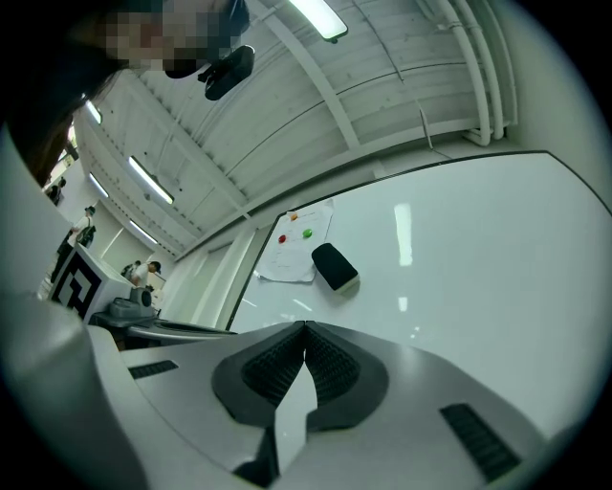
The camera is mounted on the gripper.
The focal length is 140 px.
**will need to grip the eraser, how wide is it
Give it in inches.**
~2.1 inches

